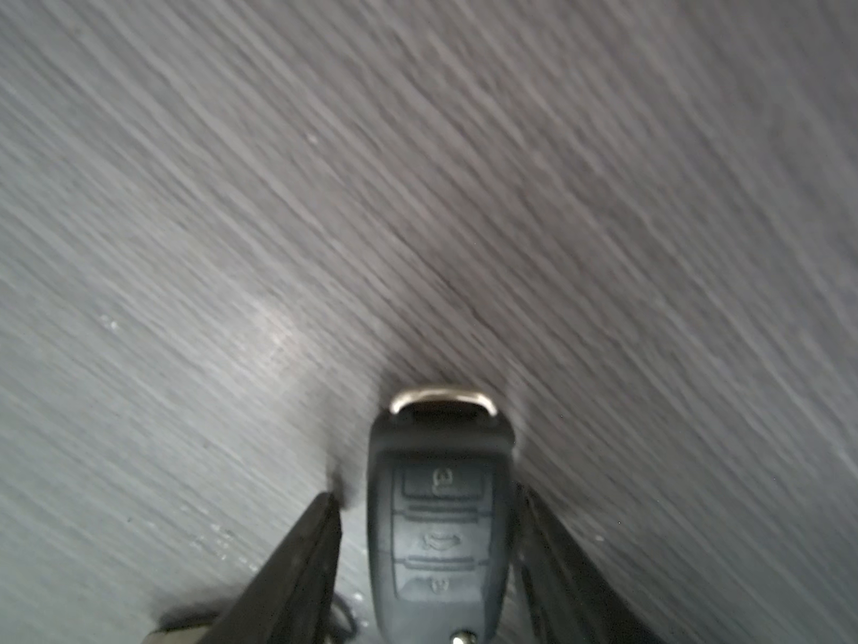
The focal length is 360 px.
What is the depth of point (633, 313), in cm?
7.4
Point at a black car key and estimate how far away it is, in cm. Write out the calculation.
Pixel: (441, 444)
Edges: (367, 513), (510, 517)
Span in the image = √((510 - 367)² + (517 - 513)²) = 143 px
True span ≈ 3.0 cm
Depth = focal length · true span / span in the image = 360 · 3.0 / 143 = 7.6 cm
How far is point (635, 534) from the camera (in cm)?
9.4
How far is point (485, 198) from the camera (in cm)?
6.9
